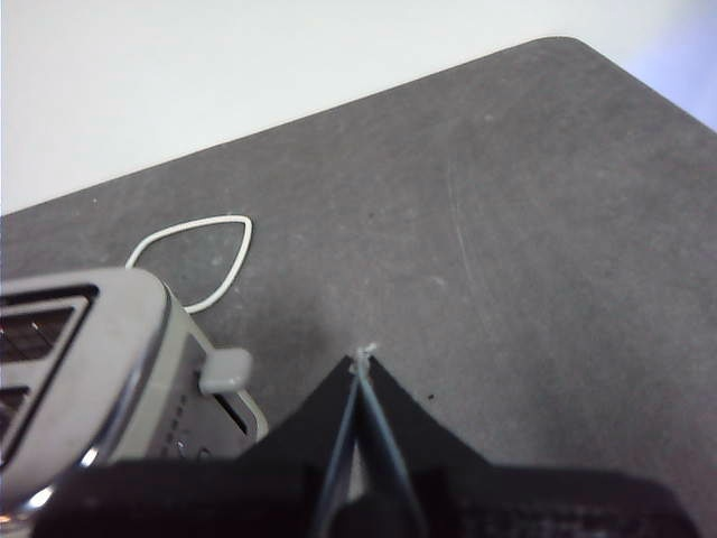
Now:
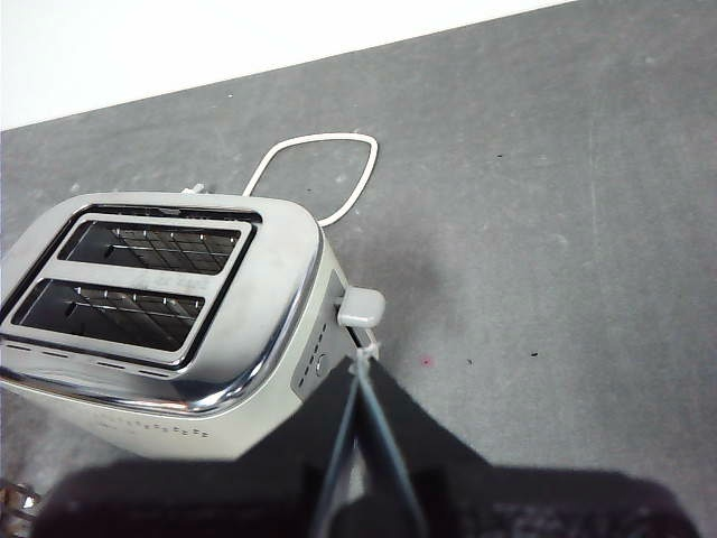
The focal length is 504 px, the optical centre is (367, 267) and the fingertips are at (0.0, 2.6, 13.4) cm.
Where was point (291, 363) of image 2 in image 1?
[139, 445]
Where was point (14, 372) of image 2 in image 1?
out of view
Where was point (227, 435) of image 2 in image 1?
out of view
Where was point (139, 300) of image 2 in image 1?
out of view
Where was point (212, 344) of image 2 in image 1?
[35, 437]
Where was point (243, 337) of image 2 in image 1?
[72, 422]
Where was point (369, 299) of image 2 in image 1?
[235, 359]
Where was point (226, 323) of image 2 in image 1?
[53, 409]
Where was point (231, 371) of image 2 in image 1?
[57, 464]
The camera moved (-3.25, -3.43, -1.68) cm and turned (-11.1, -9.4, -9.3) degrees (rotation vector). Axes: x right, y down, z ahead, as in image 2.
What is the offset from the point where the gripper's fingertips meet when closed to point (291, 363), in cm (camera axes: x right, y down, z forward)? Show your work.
Same point in image 1: (139, 445)
Lens distortion: small
Corrected for the turn = (139, 445) rotated by (11.1, 9.4, 9.3) degrees = (224, 306)
Disparity in x = 224 - 291 = -67 px
Pixels from centre = 224 - 367 = -143 px
Depth = (focal length * move right - pixels from centre * move ahead) / disparity = (504 * (-3.25) - (-143) * (-1.68)) / (-67) = (-1638 - 240.24) / (-67) = -1878.24 / (-67) = 28.0 cm
Right of the camera = (x - centre x) * depth / focal length = (291 - 367) * 28.0 / 504 = -4.2 cm
Down from the camera = (y - centre y) * depth / focal length = (363 - 267) * 28.0 / 504 = 5.3 cm
From the fingertips = (right, down, depth) - fingertips = (-4.2, 5.3, 28.0) - (0.0, 2.6, 13.4) = (-4.2, 2.7, 14.6) cm
Would closing now pinch that exact spot? no
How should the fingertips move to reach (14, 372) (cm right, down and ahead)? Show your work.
Same point in image 1: out of view, so can't triangulate
Depth by eye: about 29.4 cm
Right of the camera = (x - centre x) * depth / focal length = (14 - 367) * 29.4 / 504 = -20.6 cm
Down from the camera = (y - centre y) * depth / focal length = (372 - 267) * 29.4 / 504 = 6.1 cm
From the fingertips = (right, down, depth) - fingertips = (-20.6, 6.1, 29.4) - (0.0, 2.6, 13.4) = (-20.6, 3.5, 16.0) cm
Would closing now pinch that exact spot? no
